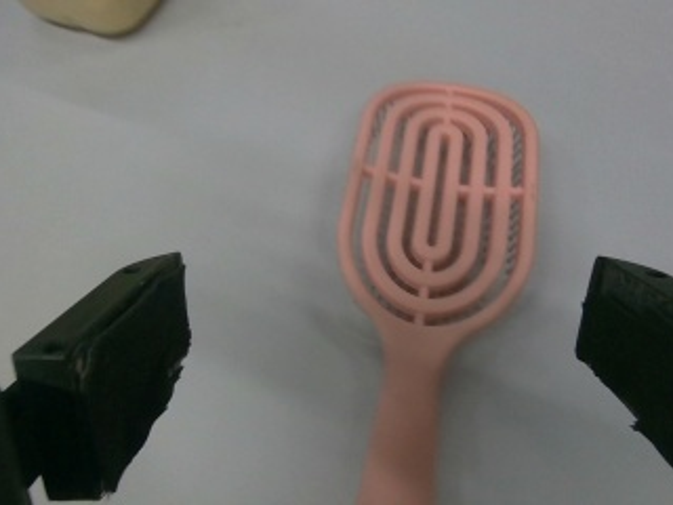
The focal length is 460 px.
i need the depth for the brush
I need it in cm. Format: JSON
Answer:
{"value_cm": 18.0}
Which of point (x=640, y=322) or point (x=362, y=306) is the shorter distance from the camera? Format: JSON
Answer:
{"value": "point (x=640, y=322)"}
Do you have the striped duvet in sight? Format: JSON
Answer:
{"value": false}
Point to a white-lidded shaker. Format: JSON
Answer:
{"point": null}
